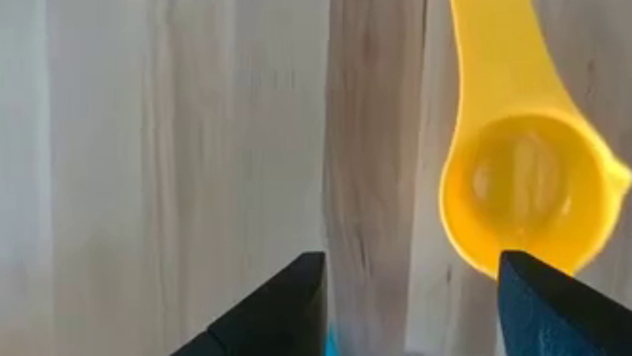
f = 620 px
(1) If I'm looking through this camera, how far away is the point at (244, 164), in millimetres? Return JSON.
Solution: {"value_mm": 298}
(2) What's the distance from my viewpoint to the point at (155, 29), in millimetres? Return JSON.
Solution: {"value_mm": 294}
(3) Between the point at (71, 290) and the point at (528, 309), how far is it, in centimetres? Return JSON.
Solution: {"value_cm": 28.1}
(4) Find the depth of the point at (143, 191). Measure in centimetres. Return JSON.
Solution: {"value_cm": 30.7}
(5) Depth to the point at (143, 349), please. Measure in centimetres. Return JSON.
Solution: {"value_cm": 32.0}
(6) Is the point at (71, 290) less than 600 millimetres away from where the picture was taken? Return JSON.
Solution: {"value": true}
